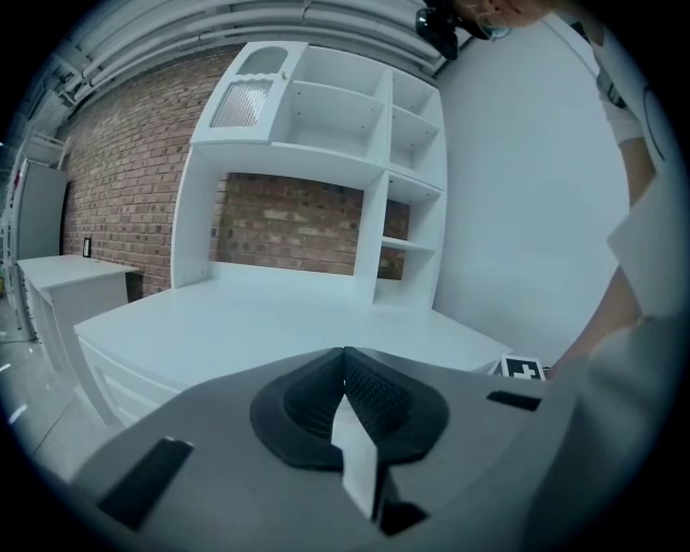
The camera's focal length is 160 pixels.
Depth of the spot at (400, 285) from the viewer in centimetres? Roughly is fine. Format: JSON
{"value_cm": 85}

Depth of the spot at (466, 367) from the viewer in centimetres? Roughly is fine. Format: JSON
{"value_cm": 26}

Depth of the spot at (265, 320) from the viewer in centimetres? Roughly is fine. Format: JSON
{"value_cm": 36}

